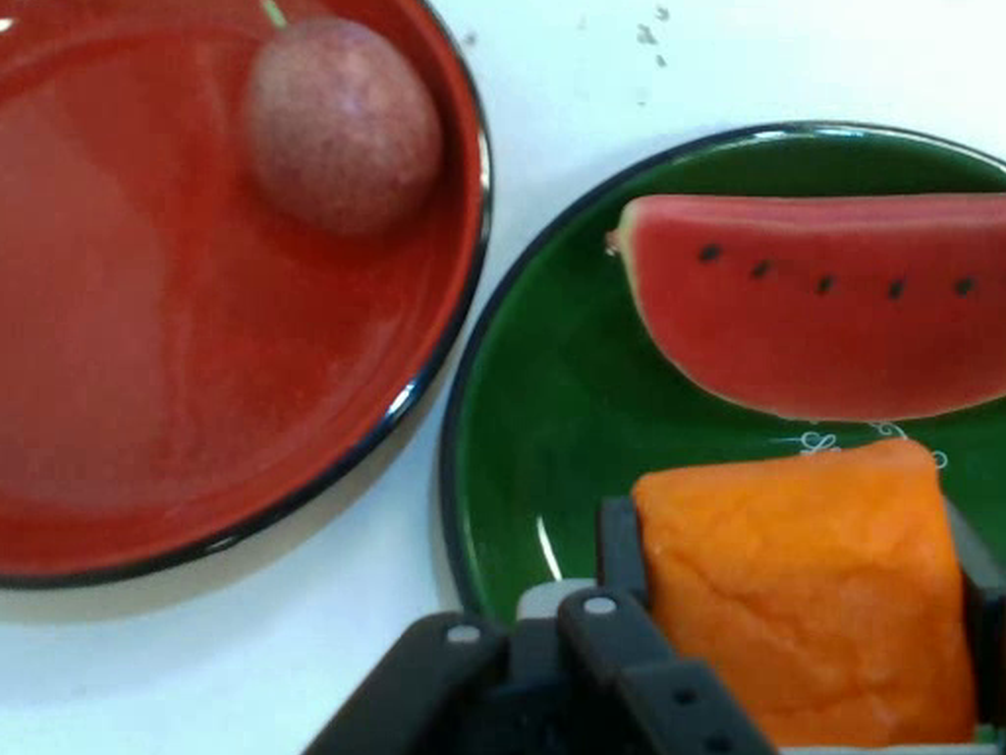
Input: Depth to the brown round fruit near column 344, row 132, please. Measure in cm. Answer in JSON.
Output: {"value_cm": 34.8}
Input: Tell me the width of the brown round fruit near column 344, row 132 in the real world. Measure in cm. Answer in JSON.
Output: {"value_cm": 5.5}
